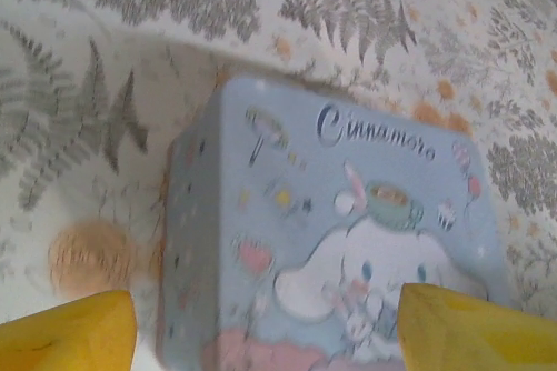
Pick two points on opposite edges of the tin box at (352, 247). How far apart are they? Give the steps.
True span ≈ 18.3 cm
Edges: (166, 236), (501, 257)
Apparent span = √((501 − 166)² + (257 − 236)²) = 336 px
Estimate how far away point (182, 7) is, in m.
0.282
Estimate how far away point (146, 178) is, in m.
0.231
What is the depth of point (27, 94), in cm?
21.5
